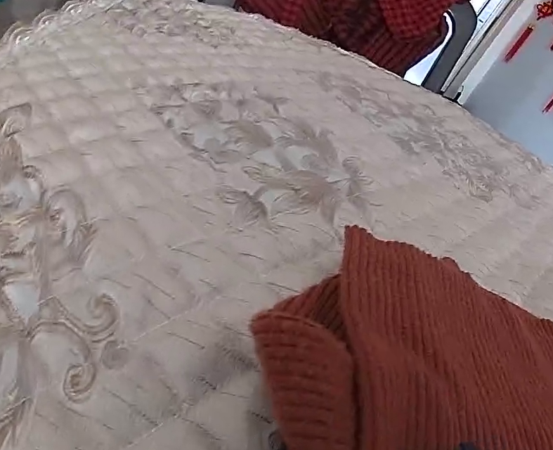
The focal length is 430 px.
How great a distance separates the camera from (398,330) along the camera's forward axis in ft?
0.45

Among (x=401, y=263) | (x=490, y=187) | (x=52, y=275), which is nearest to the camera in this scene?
(x=52, y=275)

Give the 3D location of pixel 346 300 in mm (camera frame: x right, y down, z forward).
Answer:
(23, 25, 139)

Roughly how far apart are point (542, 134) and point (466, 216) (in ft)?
7.66

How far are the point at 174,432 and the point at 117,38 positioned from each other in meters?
0.30

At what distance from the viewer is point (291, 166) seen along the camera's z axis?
233 millimetres

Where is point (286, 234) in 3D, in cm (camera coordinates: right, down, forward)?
(0.4, 0.4, 18.7)

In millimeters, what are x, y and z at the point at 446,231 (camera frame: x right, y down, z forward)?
(102, 2, 249)

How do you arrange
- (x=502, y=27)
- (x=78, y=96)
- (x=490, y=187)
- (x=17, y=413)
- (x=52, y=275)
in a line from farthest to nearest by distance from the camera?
1. (x=502, y=27)
2. (x=490, y=187)
3. (x=78, y=96)
4. (x=52, y=275)
5. (x=17, y=413)

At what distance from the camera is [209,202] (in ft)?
0.60

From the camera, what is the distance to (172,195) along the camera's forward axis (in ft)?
0.59

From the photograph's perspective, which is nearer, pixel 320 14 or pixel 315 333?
pixel 315 333

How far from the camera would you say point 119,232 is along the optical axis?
15.2 centimetres

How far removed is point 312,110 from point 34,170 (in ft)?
0.66

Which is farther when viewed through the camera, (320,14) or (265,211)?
(320,14)

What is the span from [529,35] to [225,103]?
312.5 centimetres

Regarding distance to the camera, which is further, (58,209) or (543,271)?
(543,271)

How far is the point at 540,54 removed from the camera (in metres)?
2.33

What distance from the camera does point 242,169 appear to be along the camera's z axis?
21.4cm

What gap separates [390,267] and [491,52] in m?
3.41

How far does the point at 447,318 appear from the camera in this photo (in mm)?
151

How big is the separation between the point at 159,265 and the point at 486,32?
349.2 cm

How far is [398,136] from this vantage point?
13.27 inches
